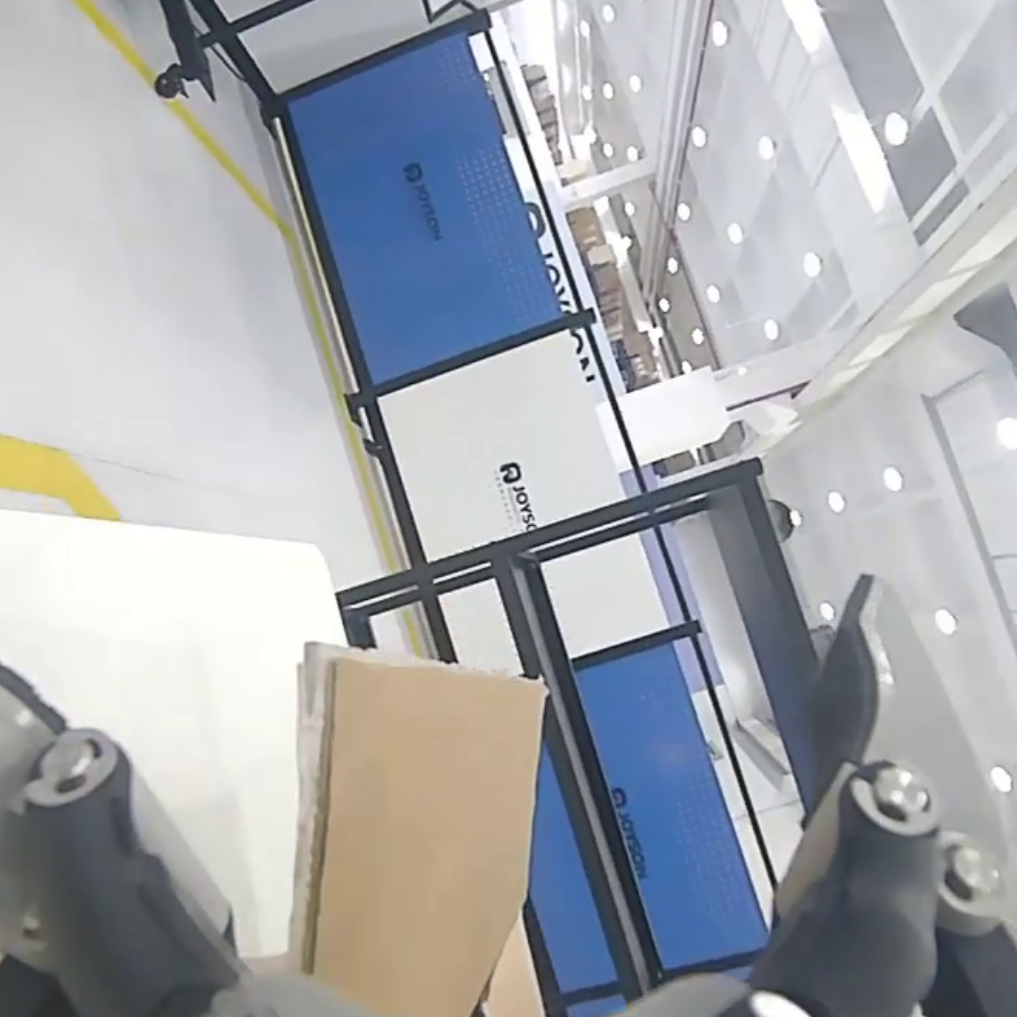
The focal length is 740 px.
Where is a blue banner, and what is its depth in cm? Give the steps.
Position in the image: (412, 189)
Endpoints: (372, 64), (465, 351)
Span in pixels = sqrt((465 - 372)**2 + (351 - 64)**2) = 302 px
Physical span ~ 133.9 cm
Distance = focal length * physical span / span in pixels = 740 * 133.9 / 302 = 328.1 cm
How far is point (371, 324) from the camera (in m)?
3.17
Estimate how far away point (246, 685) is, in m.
0.50
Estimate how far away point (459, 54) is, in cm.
313.6
